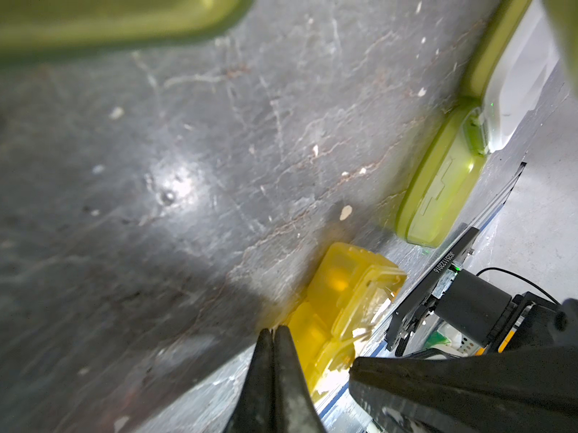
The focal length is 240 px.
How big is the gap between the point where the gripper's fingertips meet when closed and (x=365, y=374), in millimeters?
38

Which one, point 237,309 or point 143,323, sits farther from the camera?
point 237,309

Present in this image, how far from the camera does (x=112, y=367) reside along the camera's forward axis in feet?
0.190

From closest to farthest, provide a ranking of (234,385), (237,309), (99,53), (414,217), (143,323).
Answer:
(99,53), (143,323), (237,309), (234,385), (414,217)

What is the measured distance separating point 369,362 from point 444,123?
111 mm

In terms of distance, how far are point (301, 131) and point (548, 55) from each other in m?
0.150

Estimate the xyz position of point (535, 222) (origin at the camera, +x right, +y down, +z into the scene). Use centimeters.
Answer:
(45.7, 0.9, 48.2)

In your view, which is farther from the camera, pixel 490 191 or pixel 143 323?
pixel 490 191

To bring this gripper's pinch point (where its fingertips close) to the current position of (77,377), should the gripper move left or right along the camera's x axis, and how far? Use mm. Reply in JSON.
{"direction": "left", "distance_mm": 42}

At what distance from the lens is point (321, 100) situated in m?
0.066

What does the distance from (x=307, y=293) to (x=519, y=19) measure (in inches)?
5.51

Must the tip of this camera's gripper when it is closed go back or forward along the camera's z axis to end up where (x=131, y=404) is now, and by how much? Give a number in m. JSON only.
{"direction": "back", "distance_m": 0.029}

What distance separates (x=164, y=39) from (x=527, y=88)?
0.577ft

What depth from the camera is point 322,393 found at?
0.318 ft

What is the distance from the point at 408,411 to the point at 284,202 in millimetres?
84

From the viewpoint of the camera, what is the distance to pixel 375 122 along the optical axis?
8.8 cm

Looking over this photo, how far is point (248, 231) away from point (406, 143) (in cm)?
8.4

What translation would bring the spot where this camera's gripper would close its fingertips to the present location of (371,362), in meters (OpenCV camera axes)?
(0.039, 0.008, 0.005)

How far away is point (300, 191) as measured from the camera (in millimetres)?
76

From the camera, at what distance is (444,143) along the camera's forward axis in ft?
0.405

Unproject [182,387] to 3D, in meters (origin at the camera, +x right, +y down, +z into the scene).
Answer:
(-0.035, 0.053, 0.080)

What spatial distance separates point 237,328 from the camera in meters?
0.086

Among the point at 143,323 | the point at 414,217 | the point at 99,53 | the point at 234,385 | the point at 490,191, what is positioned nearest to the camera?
the point at 99,53

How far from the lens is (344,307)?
0.086m

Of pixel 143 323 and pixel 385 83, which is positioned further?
pixel 385 83

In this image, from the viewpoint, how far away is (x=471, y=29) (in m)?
0.105

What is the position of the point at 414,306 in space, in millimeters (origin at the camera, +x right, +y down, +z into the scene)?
(126, 84, 257)
